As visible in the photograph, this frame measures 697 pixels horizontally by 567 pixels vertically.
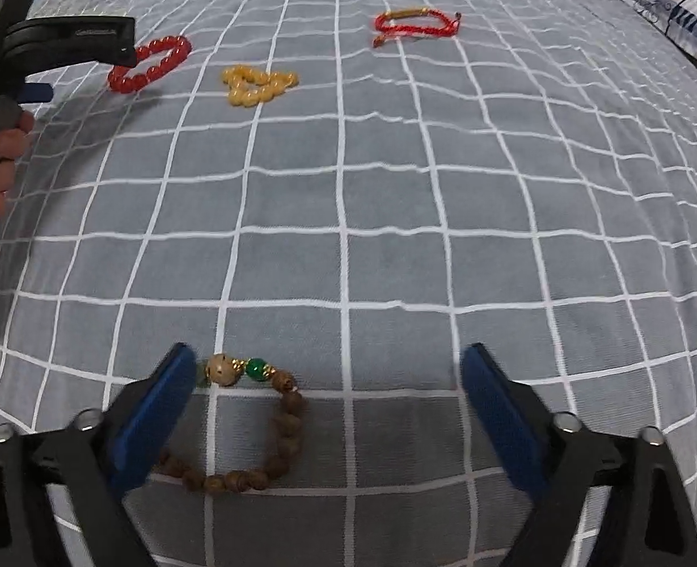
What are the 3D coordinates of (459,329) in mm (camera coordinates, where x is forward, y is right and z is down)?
(140, 46, 20)

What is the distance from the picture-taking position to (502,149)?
0.580 feet

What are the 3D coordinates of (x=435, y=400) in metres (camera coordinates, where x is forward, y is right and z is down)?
(0.126, 0.033, 0.045)

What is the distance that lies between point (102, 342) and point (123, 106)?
175 mm

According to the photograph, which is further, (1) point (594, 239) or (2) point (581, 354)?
(1) point (594, 239)

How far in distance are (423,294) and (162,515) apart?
0.459 ft

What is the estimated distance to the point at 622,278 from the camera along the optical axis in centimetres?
14.3

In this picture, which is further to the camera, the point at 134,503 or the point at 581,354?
the point at 581,354

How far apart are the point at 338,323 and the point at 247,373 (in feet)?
0.131

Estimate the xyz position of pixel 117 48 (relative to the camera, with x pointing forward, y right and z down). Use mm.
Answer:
(148, -147, -147)

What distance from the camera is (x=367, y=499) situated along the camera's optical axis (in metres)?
0.108

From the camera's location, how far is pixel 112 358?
0.124m

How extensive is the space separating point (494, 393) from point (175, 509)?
0.388ft

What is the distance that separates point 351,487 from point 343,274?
8.4 centimetres

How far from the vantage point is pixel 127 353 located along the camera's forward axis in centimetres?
12.5

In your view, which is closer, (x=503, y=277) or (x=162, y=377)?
(x=162, y=377)

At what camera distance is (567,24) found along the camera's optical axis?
0.879 ft

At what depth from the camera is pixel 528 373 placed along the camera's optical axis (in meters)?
0.131

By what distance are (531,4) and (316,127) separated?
1.251ft

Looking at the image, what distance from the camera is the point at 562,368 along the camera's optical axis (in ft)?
0.427

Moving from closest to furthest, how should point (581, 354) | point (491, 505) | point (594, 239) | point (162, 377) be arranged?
point (162, 377)
point (491, 505)
point (581, 354)
point (594, 239)

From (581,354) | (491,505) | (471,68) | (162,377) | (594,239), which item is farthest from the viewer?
(471,68)

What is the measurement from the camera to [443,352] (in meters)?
0.135
